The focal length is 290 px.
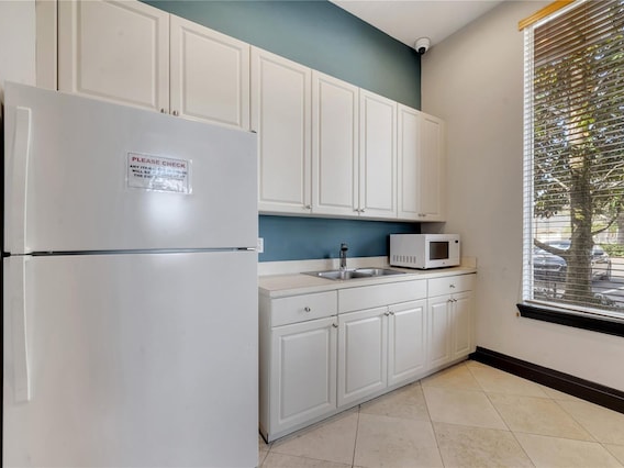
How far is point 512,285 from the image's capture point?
2.32m

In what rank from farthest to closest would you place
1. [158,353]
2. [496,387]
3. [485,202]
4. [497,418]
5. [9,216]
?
[485,202]
[496,387]
[497,418]
[158,353]
[9,216]

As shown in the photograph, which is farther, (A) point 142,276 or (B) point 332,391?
(B) point 332,391

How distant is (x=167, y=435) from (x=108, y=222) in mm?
794

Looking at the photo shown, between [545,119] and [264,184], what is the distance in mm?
2161

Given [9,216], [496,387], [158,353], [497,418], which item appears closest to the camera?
[9,216]

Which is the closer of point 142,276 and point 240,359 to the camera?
point 142,276

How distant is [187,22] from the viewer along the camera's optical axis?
5.28 ft

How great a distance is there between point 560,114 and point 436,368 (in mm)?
2119

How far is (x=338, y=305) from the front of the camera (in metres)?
1.78

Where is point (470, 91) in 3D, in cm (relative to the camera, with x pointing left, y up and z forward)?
(-145, 130, 261)

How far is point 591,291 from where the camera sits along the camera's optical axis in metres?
1.90

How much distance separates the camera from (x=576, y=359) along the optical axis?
6.44 feet

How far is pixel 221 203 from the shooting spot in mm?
1209

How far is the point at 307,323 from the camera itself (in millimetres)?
1661

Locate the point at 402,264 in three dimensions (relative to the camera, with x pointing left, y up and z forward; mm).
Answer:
(-819, -271, 2604)

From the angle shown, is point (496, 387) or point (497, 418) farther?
point (496, 387)

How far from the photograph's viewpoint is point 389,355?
200 centimetres

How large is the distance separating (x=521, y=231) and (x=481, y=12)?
1936 millimetres

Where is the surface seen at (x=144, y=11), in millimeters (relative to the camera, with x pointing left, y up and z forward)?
(829, 1107, 1509)

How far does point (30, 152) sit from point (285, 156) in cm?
123

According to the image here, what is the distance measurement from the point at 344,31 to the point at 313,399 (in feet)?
9.39

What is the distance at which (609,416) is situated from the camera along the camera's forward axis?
1710mm
